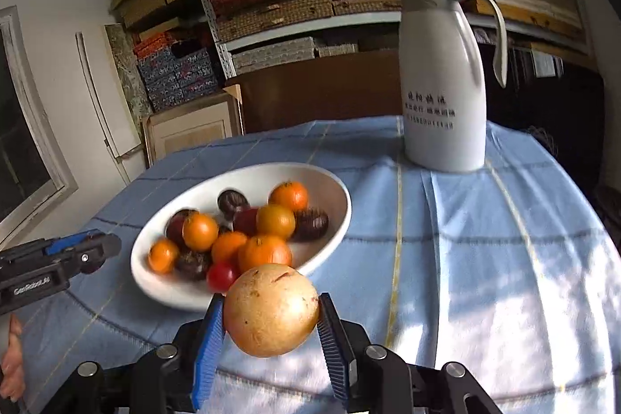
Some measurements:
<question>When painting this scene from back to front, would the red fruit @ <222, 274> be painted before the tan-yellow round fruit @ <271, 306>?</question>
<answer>Yes.</answer>
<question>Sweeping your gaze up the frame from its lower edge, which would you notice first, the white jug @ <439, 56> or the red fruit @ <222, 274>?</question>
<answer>The red fruit.</answer>
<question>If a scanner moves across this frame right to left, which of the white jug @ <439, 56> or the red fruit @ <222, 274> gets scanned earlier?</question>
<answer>The white jug.</answer>
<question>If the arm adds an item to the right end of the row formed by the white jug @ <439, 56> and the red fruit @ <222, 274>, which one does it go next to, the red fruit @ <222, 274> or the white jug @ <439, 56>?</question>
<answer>The white jug.</answer>
